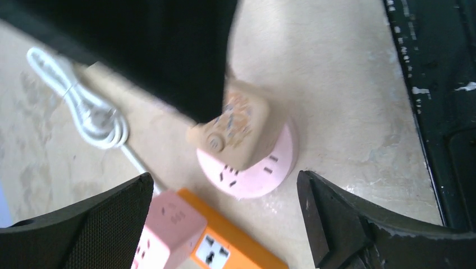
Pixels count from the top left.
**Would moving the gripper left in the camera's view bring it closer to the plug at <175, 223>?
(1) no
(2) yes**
(2) yes

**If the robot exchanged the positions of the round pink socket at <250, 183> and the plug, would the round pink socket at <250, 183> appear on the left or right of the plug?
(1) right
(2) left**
(2) left

